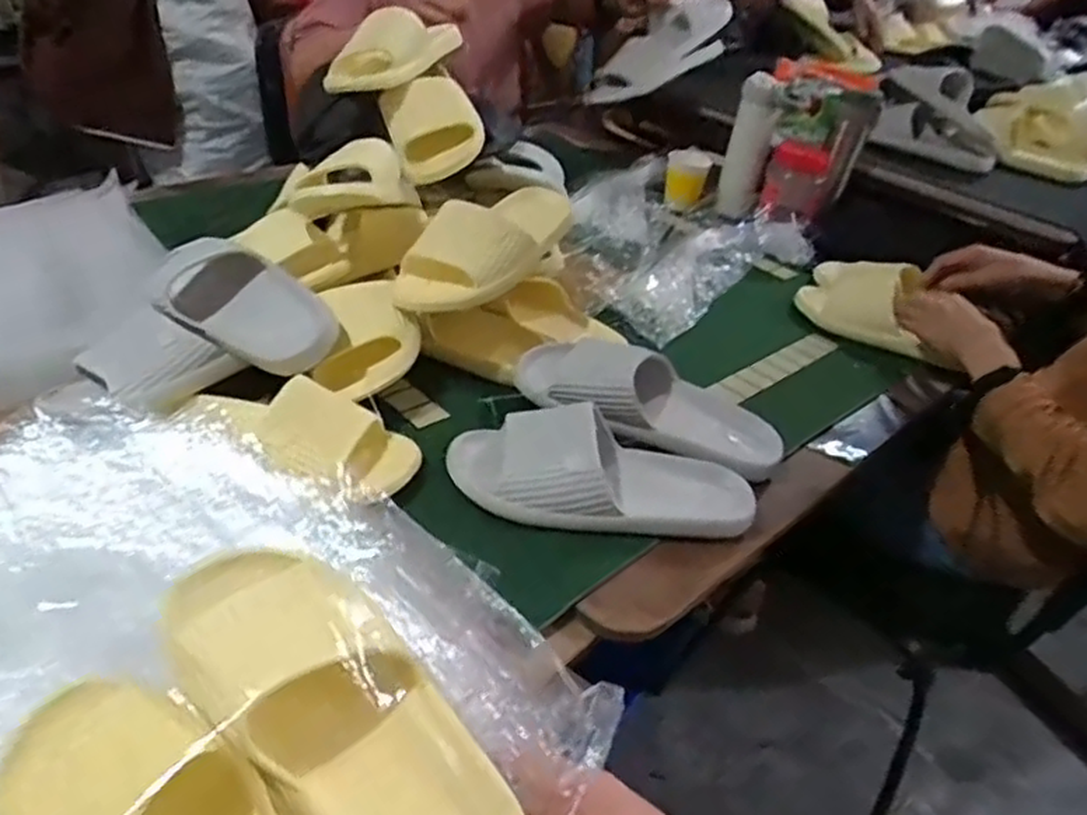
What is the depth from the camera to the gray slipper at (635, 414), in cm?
76.6
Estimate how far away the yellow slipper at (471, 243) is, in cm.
83.0
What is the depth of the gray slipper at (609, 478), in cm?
67.9
